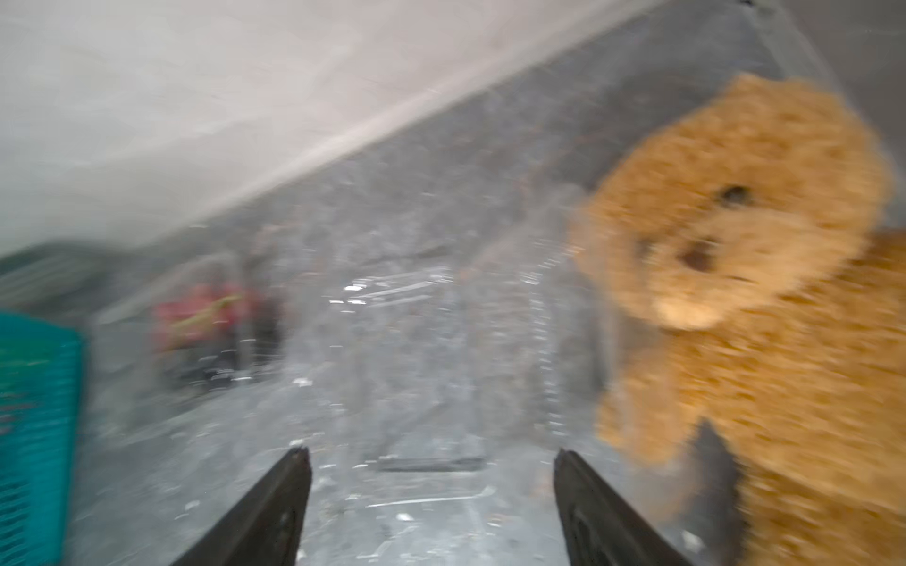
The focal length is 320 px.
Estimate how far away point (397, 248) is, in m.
0.312
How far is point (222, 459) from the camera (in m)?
0.323
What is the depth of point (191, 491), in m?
0.326
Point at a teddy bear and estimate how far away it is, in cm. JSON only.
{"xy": [734, 246], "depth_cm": 15.0}
